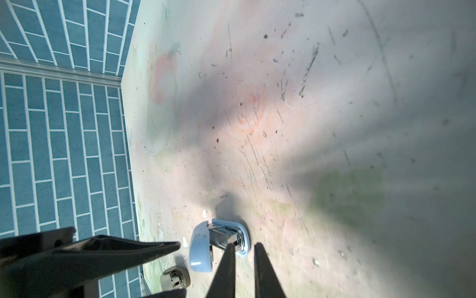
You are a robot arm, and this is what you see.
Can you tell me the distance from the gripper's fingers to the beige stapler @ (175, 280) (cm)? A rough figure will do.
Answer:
25 centimeters
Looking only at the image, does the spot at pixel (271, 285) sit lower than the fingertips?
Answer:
yes
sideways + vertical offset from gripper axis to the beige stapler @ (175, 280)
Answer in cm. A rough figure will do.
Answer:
left by 11 centimeters / down by 20 centimeters
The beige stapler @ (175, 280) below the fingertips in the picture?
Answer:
yes
